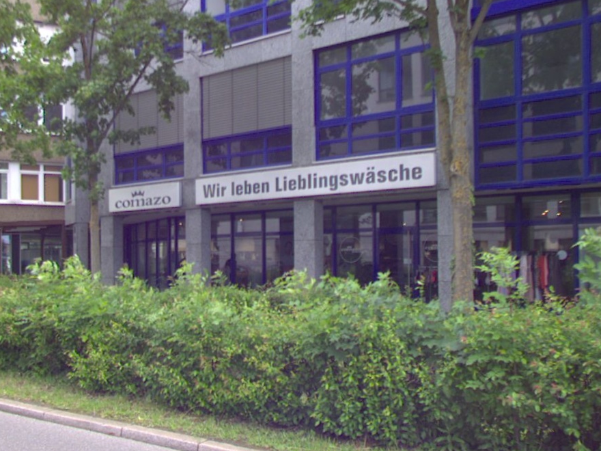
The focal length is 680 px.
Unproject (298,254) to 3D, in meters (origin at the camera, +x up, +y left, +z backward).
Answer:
(-0.72, 0.10, -17.58)

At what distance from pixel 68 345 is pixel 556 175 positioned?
439 inches

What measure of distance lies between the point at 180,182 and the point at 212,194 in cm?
130

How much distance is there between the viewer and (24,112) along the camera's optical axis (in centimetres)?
1760

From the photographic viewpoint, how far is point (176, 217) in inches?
917

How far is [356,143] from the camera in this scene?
55.3 feet

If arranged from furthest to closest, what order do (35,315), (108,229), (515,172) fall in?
1. (108,229)
2. (515,172)
3. (35,315)

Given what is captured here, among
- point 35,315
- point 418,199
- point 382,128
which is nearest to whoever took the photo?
point 35,315

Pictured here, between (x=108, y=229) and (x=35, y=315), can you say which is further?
(x=108, y=229)

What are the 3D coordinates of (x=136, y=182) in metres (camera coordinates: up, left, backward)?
(1.30, 5.14, -20.96)

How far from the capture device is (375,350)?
5.46 m

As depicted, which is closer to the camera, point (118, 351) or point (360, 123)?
point (118, 351)

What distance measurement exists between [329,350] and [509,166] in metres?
11.2

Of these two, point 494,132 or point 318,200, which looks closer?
point 494,132

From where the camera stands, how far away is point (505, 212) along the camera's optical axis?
69.0 feet

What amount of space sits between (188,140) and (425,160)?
7223 millimetres

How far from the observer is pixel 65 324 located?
24.5 feet

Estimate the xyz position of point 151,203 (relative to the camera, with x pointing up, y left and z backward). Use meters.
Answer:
(0.64, 4.47, -20.12)

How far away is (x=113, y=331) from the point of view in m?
7.58

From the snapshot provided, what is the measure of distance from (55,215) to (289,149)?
1771 cm

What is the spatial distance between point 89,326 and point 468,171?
6.47 meters

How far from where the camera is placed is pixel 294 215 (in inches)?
837

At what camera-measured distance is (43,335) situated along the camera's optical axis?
7.85 meters
